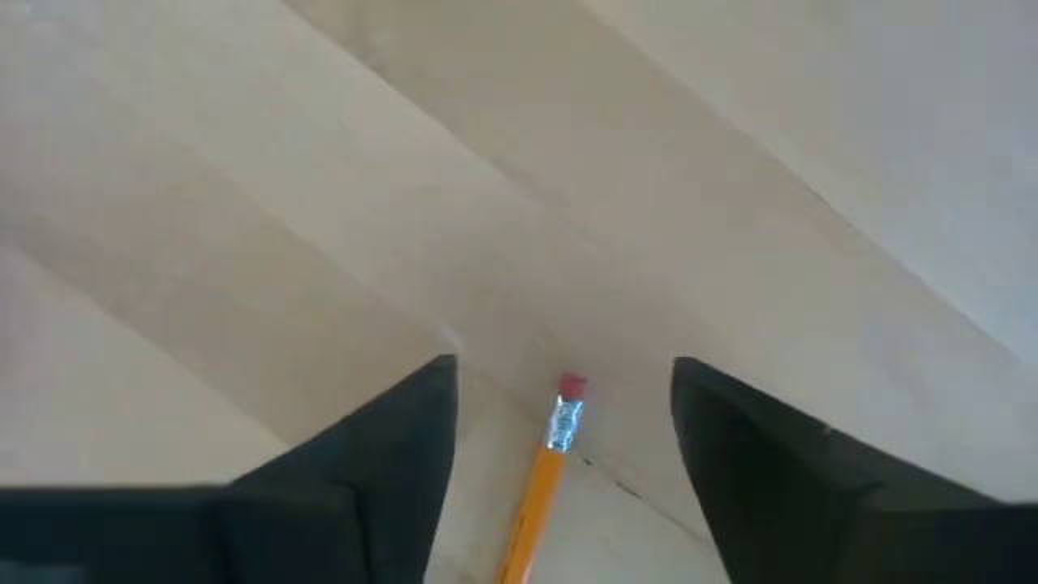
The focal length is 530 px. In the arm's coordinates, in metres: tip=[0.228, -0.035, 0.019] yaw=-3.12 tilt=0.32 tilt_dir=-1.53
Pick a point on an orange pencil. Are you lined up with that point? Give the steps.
Orange pencil: pixel (549, 463)
Where the gripper would land: (559, 360)
Offset right in the picture ≈ -0.003 m
Offset up in the picture ≈ -0.025 m
Picture right, in the arm's axes = (cos(yaw), sin(yaw)) = (cos(-3.12), sin(-3.12)) = (-1.000, -0.022)
Picture up, in the arm's axes = (-sin(yaw), cos(yaw)) = (0.022, -1.000)
Move = offset right · picture right + offset up · picture up = -0.003 · (-1.000, -0.022) + (-0.025) · (0.022, -1.000) = (0.002, 0.025) m
Target = tip + move = (0.228, -0.035) + (0.002, 0.025) = (0.230, -0.010) m
Length of the move = √(0.002² + 0.025²) = 0.025 m
Lined up (within 0.02 m)? 0.025 ≥ 0.02, so no
